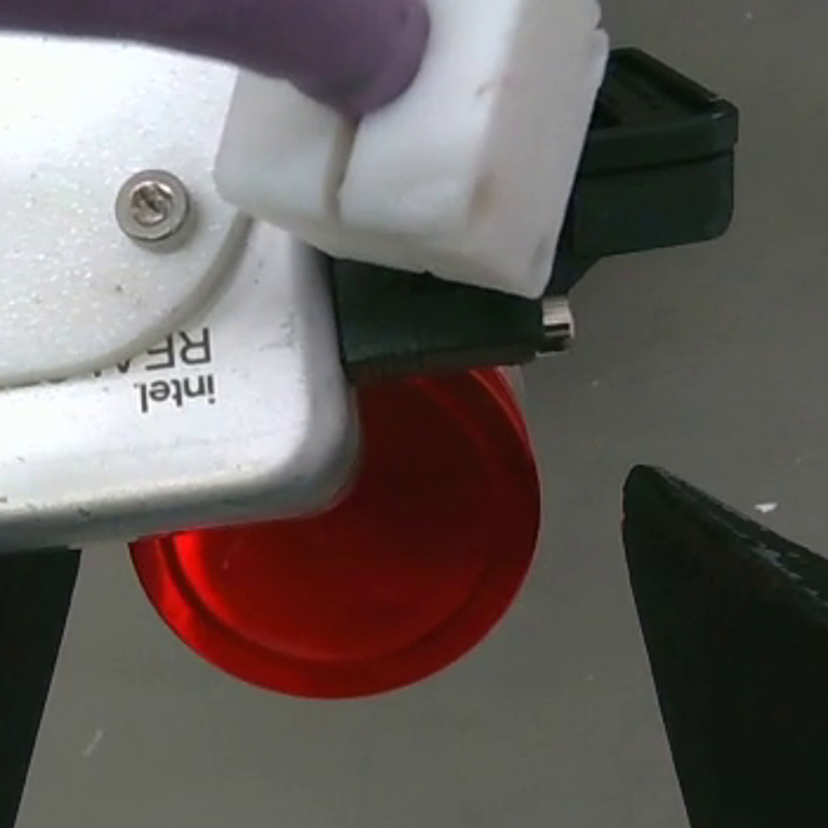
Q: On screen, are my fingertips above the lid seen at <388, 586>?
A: Yes.
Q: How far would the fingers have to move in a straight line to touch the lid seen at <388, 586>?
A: About 16 millimetres.
